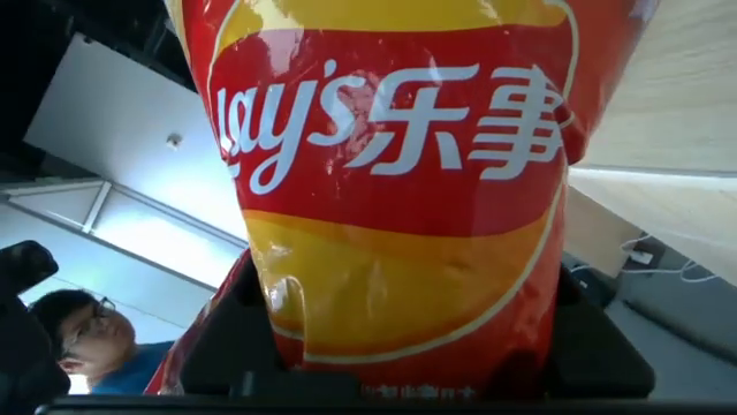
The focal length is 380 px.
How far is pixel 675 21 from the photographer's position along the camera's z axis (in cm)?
28.1
